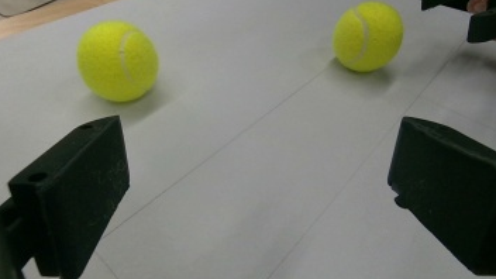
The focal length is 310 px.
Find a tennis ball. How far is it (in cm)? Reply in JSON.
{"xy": [117, 58], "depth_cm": 23.6}
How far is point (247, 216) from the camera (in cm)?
20.4
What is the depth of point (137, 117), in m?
0.263
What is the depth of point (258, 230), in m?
0.198
